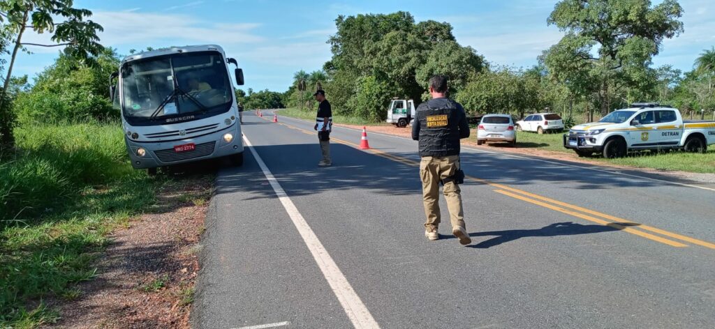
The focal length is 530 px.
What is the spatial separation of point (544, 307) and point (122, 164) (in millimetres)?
11883

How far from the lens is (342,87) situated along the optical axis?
193 ft

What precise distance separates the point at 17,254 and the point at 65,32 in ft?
18.2

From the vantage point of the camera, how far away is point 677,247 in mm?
5609

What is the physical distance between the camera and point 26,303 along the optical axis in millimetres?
4398

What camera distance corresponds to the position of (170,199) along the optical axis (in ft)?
29.8

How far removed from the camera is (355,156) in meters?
15.4

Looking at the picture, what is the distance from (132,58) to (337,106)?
48.7 meters

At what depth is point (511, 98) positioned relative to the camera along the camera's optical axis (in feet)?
121

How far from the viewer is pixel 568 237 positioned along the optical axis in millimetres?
6051

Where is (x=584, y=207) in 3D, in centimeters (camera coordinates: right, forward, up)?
(334, 777, -63)

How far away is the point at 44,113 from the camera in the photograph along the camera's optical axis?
1966 cm

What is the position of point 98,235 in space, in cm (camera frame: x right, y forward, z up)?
(-321, 654, -89)

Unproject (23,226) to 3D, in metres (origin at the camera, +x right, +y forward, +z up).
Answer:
(-4.59, 7.23, -0.85)

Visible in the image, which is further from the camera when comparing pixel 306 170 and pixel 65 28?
pixel 306 170

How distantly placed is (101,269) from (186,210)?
2.87 m

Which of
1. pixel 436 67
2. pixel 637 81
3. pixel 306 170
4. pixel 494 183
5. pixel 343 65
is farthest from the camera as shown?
pixel 343 65

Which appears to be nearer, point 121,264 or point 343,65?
point 121,264

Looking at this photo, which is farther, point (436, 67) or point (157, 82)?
point (436, 67)

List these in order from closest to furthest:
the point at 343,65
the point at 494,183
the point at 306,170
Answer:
the point at 494,183
the point at 306,170
the point at 343,65

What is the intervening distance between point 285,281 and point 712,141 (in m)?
18.5

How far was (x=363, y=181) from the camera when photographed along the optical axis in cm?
1048

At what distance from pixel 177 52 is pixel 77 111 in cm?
1221
